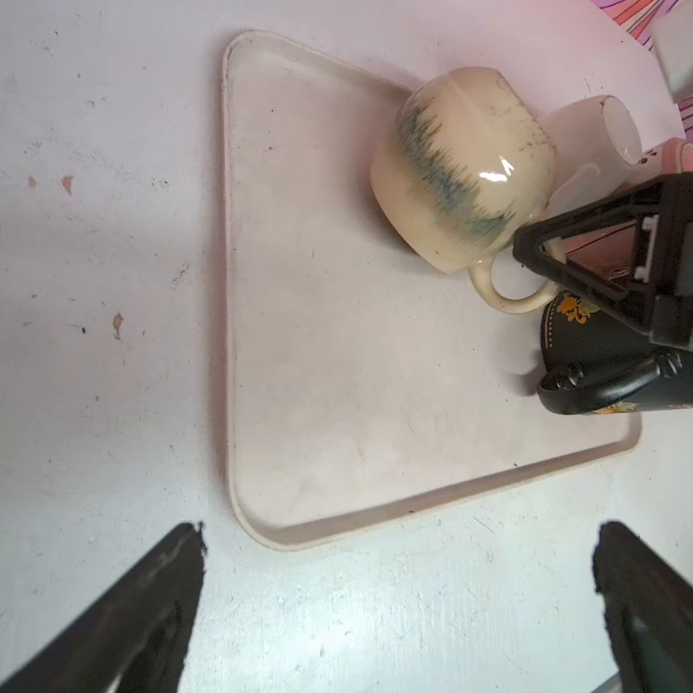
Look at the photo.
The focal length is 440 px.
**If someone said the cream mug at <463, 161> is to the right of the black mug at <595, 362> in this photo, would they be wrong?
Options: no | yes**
yes

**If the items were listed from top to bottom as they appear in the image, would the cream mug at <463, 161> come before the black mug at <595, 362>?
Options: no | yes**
yes

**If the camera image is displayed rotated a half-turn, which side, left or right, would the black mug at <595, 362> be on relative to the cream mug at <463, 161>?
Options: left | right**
left

